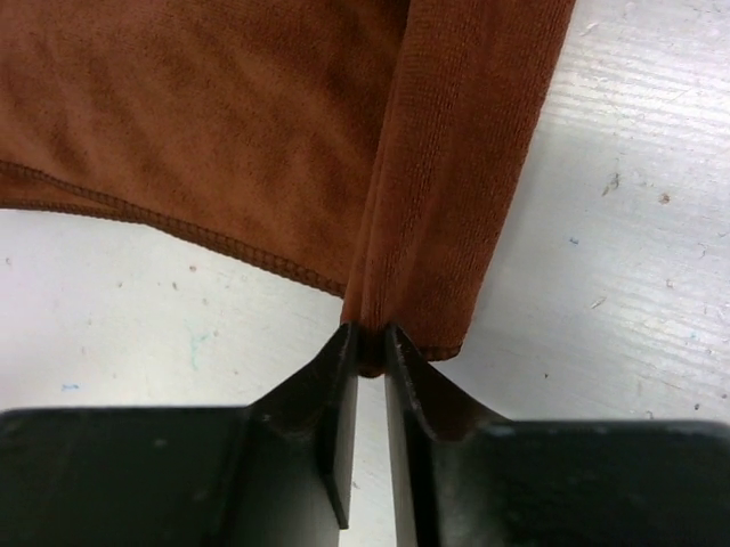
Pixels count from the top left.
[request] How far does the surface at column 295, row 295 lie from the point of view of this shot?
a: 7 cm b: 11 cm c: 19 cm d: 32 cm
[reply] c
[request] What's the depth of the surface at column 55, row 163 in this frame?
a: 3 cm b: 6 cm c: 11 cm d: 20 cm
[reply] d
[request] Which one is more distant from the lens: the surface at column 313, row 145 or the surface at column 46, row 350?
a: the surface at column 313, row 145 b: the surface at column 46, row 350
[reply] b
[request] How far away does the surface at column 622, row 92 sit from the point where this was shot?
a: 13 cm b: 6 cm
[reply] a
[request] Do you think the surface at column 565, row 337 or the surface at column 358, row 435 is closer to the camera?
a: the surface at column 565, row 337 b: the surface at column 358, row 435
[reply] a
